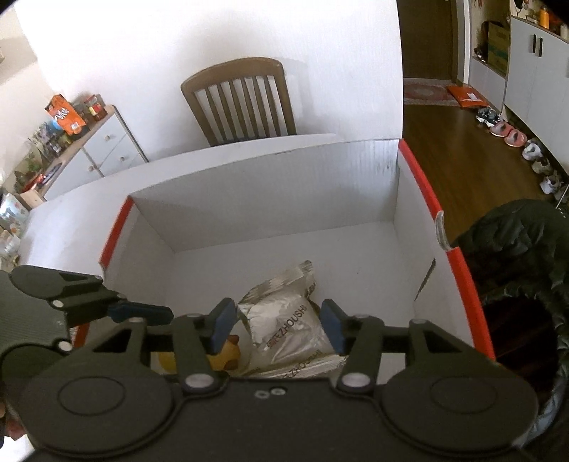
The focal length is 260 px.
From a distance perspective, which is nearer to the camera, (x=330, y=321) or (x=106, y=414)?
(x=106, y=414)

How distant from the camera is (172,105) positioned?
1.029 meters

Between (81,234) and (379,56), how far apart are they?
1124 millimetres

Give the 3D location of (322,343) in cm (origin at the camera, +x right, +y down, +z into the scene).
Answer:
(3.5, 8.0, 19.9)

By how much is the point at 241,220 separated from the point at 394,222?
0.168 m

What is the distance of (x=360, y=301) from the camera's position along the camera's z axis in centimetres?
23.5

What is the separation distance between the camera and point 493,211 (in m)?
0.303

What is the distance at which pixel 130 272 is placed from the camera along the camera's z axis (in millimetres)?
238

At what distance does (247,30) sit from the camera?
74.9cm

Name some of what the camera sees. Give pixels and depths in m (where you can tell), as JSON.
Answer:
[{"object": "white cabinet", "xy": [103, 146], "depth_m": 0.966}, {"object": "wooden chair", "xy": [245, 103], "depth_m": 1.005}, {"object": "black jacket", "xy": [516, 270]}, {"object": "yellow toy", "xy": [222, 357]}, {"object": "foil snack bag", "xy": [285, 320], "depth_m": 0.205}, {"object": "red box", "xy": [459, 270], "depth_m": 0.122}]

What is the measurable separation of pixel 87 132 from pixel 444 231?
1.350 m

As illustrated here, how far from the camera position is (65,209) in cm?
54.7

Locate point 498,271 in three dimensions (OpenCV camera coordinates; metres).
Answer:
(0.318, 0.042, 0.282)

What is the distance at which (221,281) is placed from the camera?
0.285 m

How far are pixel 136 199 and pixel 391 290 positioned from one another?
27.7 centimetres

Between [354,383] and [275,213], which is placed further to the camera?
[275,213]

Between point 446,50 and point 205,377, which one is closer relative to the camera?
point 205,377

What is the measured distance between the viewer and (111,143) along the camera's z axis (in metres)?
1.016
